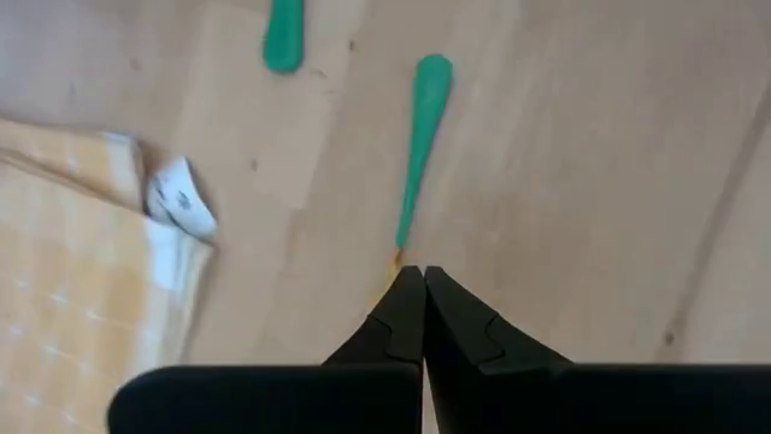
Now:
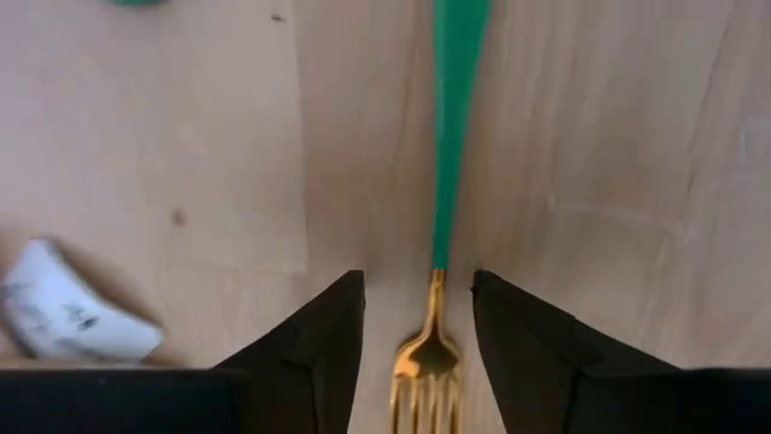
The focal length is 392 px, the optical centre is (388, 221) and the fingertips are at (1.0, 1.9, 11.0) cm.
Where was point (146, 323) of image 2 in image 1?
[211, 216]
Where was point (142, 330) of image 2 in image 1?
[207, 219]
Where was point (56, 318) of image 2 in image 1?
[170, 198]
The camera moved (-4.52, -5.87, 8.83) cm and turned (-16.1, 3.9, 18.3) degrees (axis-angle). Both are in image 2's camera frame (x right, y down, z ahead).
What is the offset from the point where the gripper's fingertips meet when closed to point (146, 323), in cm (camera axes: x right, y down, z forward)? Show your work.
Match in image 1: (211, 216)
Lens distortion: small
Without the rotation = (211, 216) rotated by (16.1, -3.9, -18.3) degrees = (163, 167)
Shift in y = 167 - 323 = -156 px
Pixels from centre = 167 - 221 = -54 px
Depth = (focal length × move down - pixels from centre × move ahead) / shift = (392 × (-5.87) - (-54) × 8.83) / (-156) = (-2301.04 - (-476.82)) / (-156) = -1824.22 / (-156) = 11.7 cm
Right of the camera = (x - centre x) × depth / focal length = (146 - 388) × 11.7 / 392 = -7.2 cm
Down from the camera = (y - centre y) × depth / focal length = (323 - 221) × 11.7 / 392 = 3.0 cm
Offset = (right, down, depth) - fingertips = (-7.2, 3.0, 11.7) - (1.0, 1.9, 11.0) = (-8.2, 1.1, 0.7) cm
Between the fingers? no
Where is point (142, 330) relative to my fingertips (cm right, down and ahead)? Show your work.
Match in image 1: (207, 219)
Lens distortion: small
Without the rotation = (207, 219) rotated by (16.1, -3.9, -18.3) degrees = (161, 172)
Shift in y = 172 - 330 = -158 px
Pixels from centre = 172 - 221 = -49 px
Depth = (focal length × move down - pixels from centre × move ahead) / shift = (392 × (-5.87) - (-49) × 8.83) / (-158) = (-2301.04 - (-432.67)) / (-158) = -1868.37 / (-158) = 11.8 cm
Right of the camera ≈ -7.5 cm
Down from the camera ≈ 3.4 cm
Offset = (right, down, depth) - fingertips = (-7.5, 3.4, 11.8) - (1.0, 1.9, 11.0) = (-8.5, 1.5, 0.8) cm
Between the fingers? no
